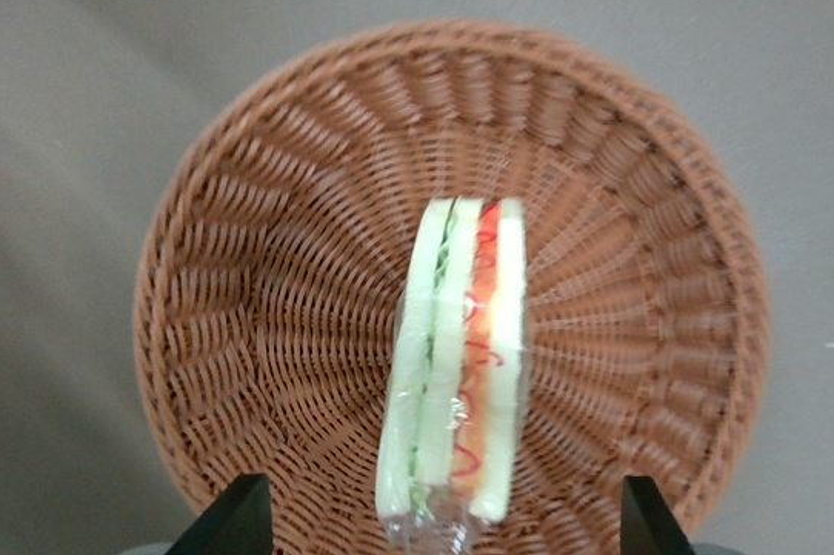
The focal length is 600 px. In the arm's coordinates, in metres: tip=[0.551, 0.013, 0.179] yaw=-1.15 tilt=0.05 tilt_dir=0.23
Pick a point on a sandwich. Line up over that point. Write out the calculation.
Sandwich: at (460, 363)
Spot straight below the gripper: (460, 413)
Offset right in the image ≈ 0.000 m
Offset up in the image ≈ 0.017 m
Image right, in the arm's axes = (cos(yaw), sin(yaw)) = (cos(-1.15), sin(-1.15)) = (0.408, -0.913)
Image up, in the arm's axes = (-sin(yaw), cos(yaw)) = (0.913, 0.408)
Move = offset right × image right + offset up × image up = 0.000 × (0.408, -0.913) + 0.017 × (0.913, 0.408) = (0.016, 0.007) m
New position = tip + move = (0.551, 0.013) + (0.016, 0.007) = (0.567, 0.020) m
Distance to move = √(0.016² + 0.007²) = 0.017 m
Lined up before the move (within 0.02 m)? 0.017 < 0.02, so yes
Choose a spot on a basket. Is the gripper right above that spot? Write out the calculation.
Basket: at (274, 271)
Spot straight below the gripper: (460, 413)
Offset right in the image ≈ -0.102 m
Offset up in the image ≈ 0.047 m
Image right, in the arm's axes = (cos(yaw), sin(yaw)) = (cos(-1.15), sin(-1.15)) = (0.408, -0.913)
Image up, in the arm's axes = (-sin(yaw), cos(yaw)) = (0.913, 0.408)
Move = offset right × image right + offset up × image up = -0.102 × (0.408, -0.913) + 0.047 × (0.913, 0.408) = (0.001, 0.112) m
New position = tip + move = (0.551, 0.013) + (0.001, 0.112) = (0.552, 0.125) m
Distance to move = √(0.001² + 0.112²) = 0.112 m
Lined up (within 0.02 m)? 0.112 ≥ 0.02, so no
